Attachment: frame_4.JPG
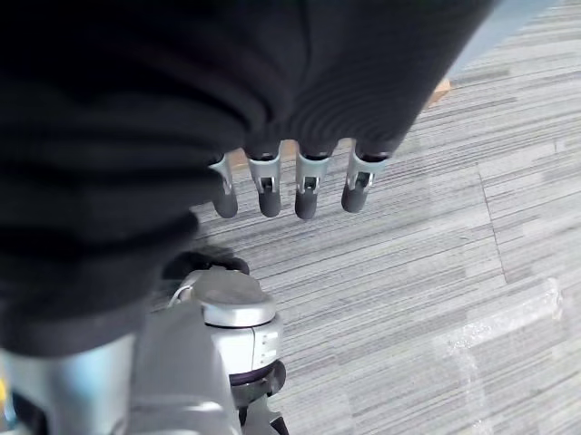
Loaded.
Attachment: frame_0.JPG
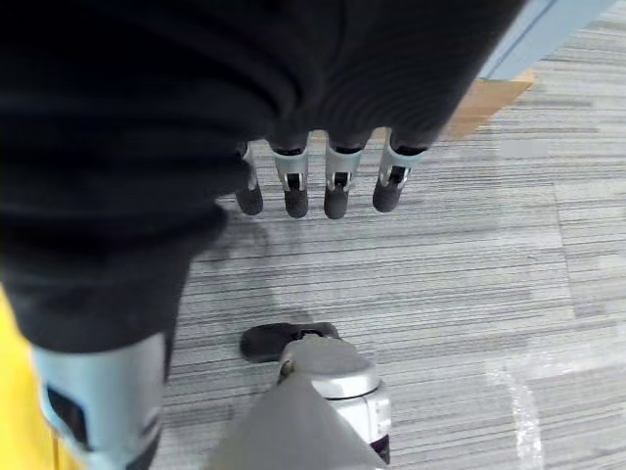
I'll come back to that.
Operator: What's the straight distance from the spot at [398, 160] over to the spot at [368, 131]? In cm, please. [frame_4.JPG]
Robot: roughly 60.6 centimeters
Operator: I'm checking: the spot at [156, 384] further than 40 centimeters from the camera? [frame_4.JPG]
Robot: no
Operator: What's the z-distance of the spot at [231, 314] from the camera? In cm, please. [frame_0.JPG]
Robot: roughly 60.4 centimeters
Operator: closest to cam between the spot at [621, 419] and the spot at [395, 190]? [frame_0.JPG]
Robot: the spot at [395, 190]
